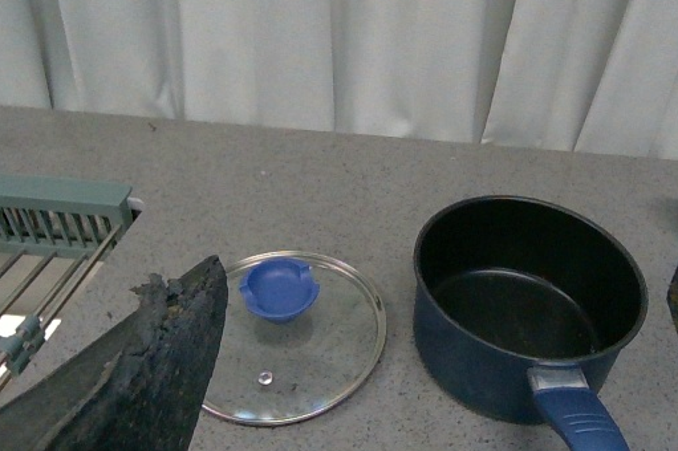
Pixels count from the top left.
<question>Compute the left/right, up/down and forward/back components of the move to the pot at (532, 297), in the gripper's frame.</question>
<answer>Right: 11.3 cm, down: 26.1 cm, forward: 27.8 cm</answer>
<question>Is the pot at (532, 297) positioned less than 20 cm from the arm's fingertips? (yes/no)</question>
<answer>No</answer>
